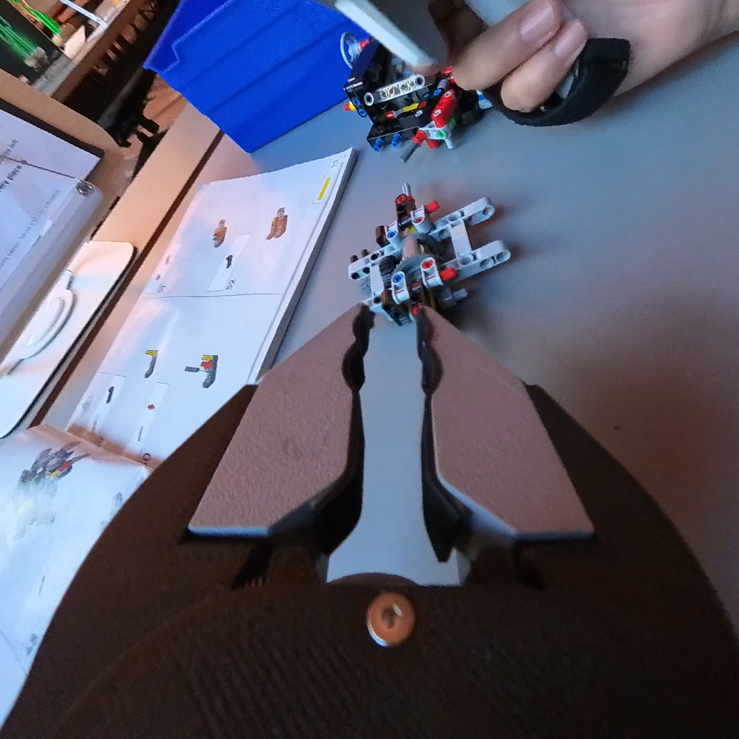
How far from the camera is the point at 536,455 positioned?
76mm

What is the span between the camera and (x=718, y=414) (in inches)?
4.87

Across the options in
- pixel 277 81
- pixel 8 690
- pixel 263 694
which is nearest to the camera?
pixel 263 694

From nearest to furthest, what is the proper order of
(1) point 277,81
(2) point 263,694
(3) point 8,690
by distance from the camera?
(2) point 263,694, (3) point 8,690, (1) point 277,81

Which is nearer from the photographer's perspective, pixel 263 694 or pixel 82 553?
pixel 263 694

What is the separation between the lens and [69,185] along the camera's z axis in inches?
14.03

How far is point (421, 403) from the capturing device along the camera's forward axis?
18.3cm

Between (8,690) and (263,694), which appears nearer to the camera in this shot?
(263,694)

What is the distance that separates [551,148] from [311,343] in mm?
188

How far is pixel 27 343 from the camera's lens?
44.9 centimetres

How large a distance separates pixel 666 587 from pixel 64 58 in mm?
2090

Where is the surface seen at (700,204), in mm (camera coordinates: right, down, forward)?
(140, -70, 151)

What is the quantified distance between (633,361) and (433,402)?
0.10 m

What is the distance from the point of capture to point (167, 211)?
0.44m

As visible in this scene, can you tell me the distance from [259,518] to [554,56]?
202 mm

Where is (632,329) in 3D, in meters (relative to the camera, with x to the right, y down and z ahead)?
(0.106, -0.017, 0.147)

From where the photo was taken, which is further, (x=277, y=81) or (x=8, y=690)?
(x=277, y=81)

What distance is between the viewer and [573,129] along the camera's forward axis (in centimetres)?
19.9

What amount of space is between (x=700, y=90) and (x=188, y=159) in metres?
0.50

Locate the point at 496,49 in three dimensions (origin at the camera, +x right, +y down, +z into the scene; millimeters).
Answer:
(55, -138, 155)

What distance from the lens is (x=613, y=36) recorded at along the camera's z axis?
16.0 centimetres

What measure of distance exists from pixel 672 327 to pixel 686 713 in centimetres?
13.8

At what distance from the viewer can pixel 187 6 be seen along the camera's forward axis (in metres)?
0.37
